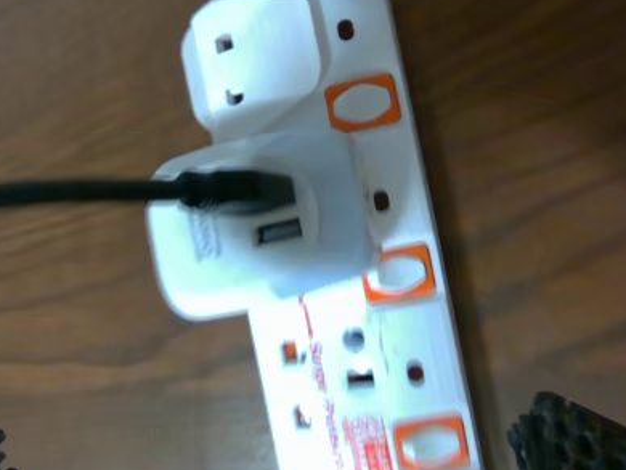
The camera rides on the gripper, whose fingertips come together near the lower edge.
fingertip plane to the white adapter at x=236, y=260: 0.063 metres.
